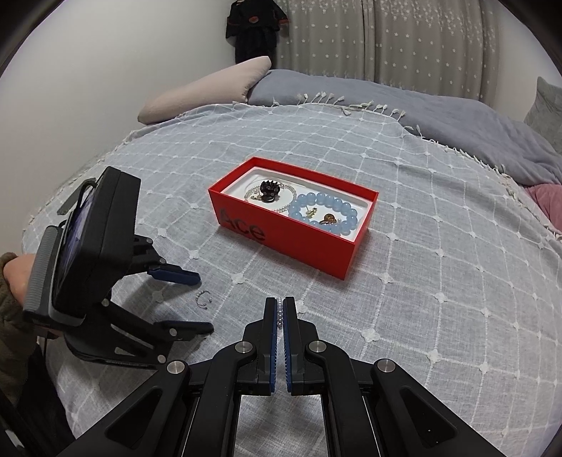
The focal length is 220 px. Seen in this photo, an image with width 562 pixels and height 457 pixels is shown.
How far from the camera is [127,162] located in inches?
20.79

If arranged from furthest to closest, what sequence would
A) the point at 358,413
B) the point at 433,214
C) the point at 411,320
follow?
the point at 433,214 → the point at 411,320 → the point at 358,413

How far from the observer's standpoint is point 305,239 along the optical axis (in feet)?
0.69

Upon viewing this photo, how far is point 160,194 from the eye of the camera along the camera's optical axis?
364 mm

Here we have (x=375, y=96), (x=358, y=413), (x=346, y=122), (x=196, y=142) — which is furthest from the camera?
(x=375, y=96)

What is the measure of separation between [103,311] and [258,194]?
21.5cm

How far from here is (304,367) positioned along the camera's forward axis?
71mm

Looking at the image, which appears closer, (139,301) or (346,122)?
(139,301)

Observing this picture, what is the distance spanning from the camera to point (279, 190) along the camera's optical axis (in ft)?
0.85

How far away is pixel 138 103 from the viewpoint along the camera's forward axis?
45.90 inches

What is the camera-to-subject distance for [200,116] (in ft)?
2.37

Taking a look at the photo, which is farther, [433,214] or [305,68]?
[305,68]

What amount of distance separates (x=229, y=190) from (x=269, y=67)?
1.01m

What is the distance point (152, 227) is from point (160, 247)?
0.168ft

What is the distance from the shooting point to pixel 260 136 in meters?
0.52

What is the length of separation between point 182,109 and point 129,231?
0.94 meters

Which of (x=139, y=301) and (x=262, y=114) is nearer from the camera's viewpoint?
(x=139, y=301)

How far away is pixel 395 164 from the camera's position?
382mm

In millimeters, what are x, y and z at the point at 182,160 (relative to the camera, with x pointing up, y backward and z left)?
(164, -464, 228)

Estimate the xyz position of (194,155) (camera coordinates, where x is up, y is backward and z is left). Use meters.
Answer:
(0.174, -0.472, 0.202)

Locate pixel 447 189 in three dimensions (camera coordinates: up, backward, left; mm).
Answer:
(83, -327, -315)

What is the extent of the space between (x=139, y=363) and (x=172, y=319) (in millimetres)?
83

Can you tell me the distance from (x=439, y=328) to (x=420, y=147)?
0.46m
